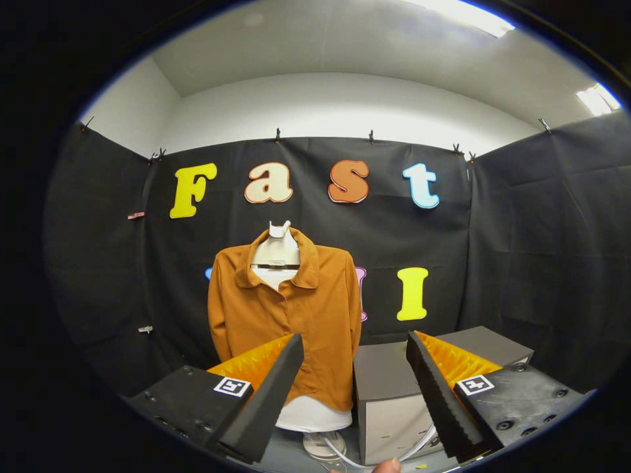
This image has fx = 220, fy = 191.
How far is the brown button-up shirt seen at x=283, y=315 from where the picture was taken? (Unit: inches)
20.6in
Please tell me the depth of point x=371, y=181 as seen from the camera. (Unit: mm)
996mm
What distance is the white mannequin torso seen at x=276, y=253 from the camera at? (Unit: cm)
57.0cm
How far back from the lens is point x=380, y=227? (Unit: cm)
99.2cm
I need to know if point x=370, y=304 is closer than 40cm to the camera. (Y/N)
N
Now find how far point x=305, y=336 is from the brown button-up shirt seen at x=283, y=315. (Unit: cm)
8.7cm
